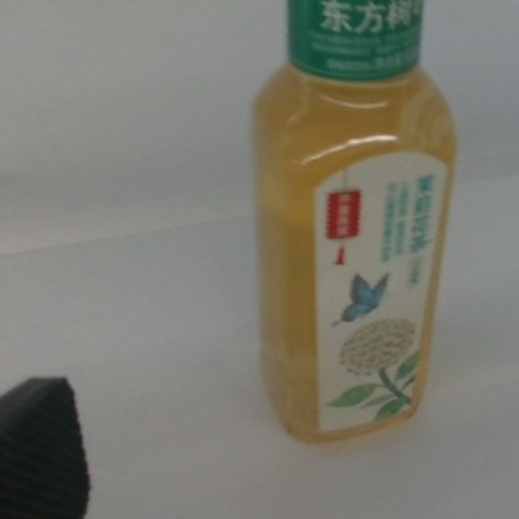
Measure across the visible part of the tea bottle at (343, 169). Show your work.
True size ≈ 6.3 cm
Opposite edges: (255, 169), (452, 169)
Size in pixels = 452 − 255 = 197 px
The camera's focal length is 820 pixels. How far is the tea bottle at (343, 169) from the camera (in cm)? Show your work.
Depth = focal length × true size ÷ size in pixels = 820 × 6.3 ÷ 197 = 26.2 cm
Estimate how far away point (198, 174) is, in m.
0.463
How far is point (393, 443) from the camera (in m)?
0.320
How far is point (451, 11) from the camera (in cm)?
45.8
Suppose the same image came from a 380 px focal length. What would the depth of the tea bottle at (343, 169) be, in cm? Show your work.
Depth = focal length × true size ÷ size in pixels = 380 × 6.3 ÷ 197 = 12.2 cm
